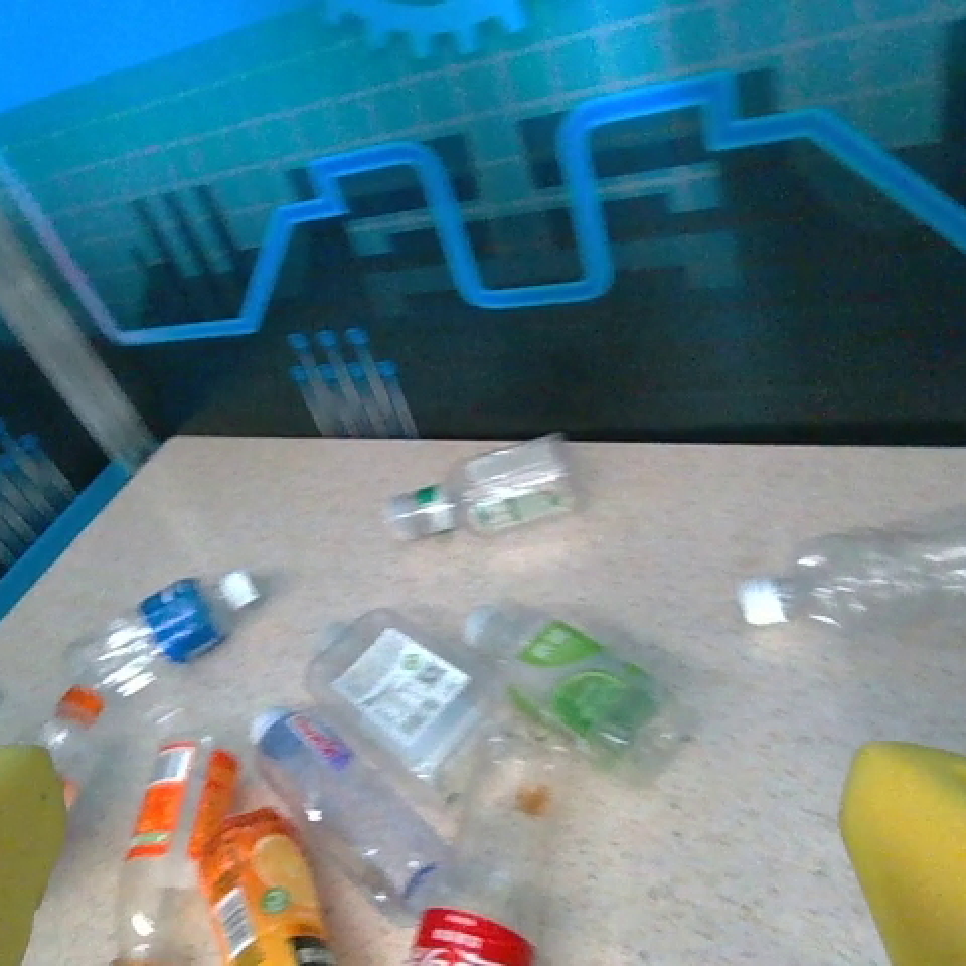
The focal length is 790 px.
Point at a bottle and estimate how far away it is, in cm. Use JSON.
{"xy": [508, 488], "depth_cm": 65.0}
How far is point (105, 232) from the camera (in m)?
0.81
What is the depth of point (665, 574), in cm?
59.1
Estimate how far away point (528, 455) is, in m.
0.66
